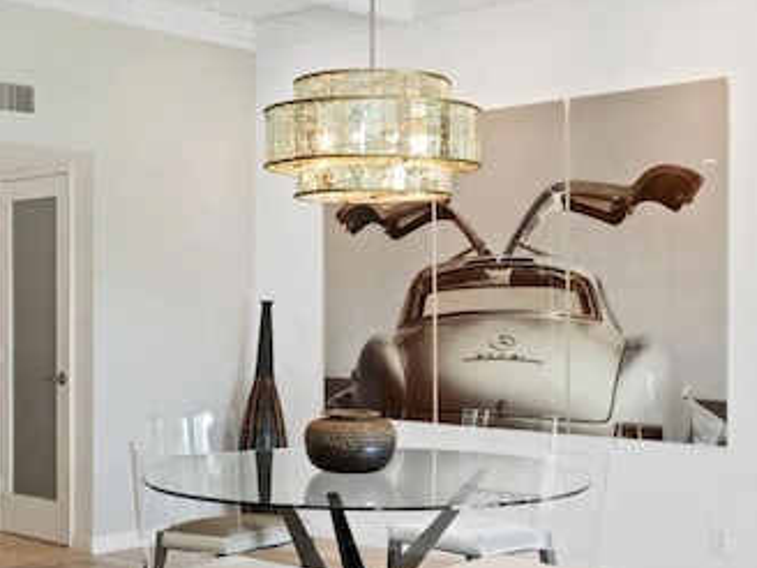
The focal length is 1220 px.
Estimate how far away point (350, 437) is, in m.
4.047
